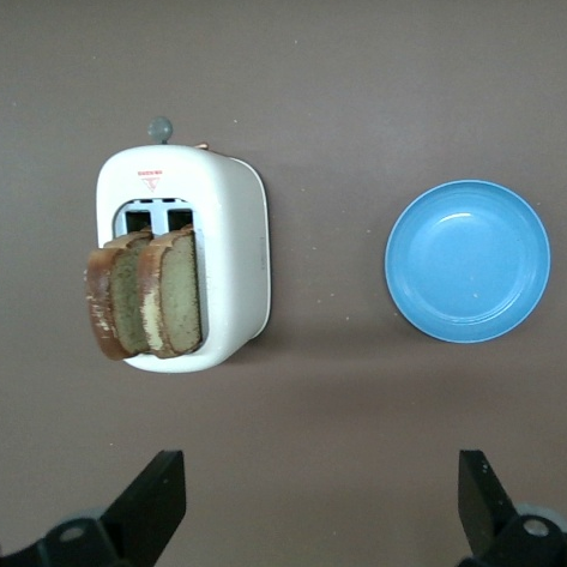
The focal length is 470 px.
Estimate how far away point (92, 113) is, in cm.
58.9
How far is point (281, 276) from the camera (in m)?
0.603
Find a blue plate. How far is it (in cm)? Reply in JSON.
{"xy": [466, 249], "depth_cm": 57.5}
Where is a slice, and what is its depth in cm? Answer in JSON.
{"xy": [113, 264], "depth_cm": 38.0}
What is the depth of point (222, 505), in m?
0.656
